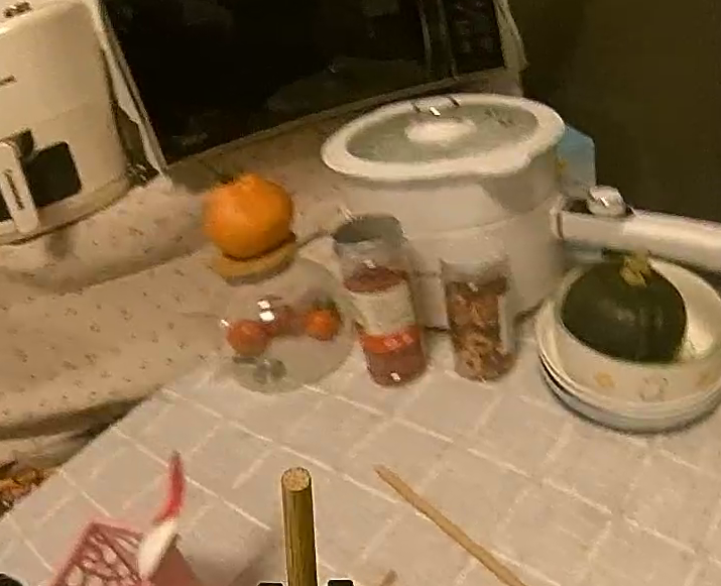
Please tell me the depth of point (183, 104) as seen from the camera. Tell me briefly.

Maybe 66.9 centimetres.

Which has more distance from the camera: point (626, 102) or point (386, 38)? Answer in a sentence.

That's point (626, 102).

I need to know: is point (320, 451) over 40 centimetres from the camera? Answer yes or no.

Yes.

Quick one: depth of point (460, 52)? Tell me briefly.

Roughly 73.5 centimetres from the viewpoint.

